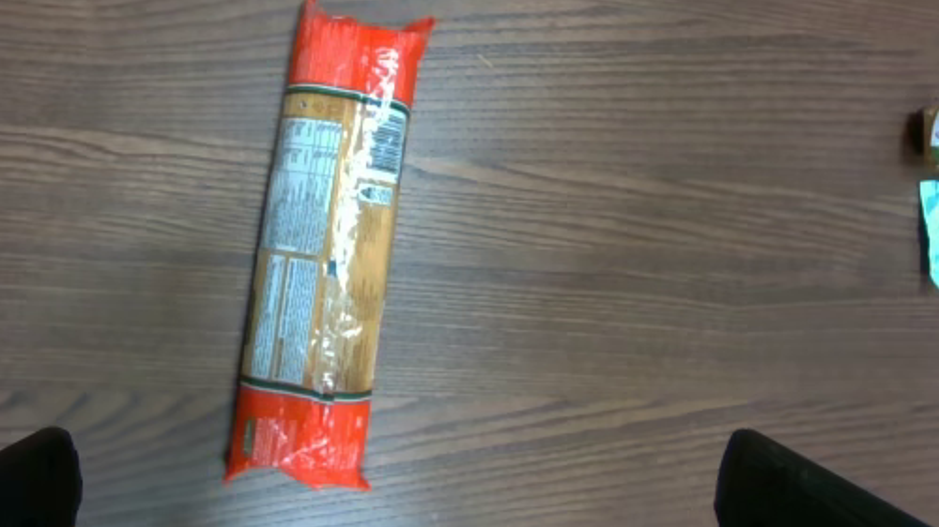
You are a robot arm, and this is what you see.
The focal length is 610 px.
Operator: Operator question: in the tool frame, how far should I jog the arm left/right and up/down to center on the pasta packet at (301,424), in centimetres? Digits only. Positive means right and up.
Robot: (-5.1, -17.9)
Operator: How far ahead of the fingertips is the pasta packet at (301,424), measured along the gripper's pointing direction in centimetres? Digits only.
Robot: 20.7
